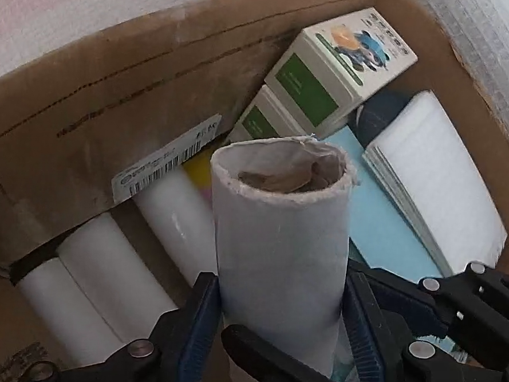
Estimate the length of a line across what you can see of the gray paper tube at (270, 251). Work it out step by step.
True size ~ 3.9 cm
Edge pixels: (216, 246), (347, 259)
Size in the image = sqrt((347 - 216)**2 + (259 - 246)**2) = 132 px
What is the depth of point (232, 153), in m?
0.11
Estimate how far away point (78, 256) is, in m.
0.19
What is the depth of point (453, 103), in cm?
21.6
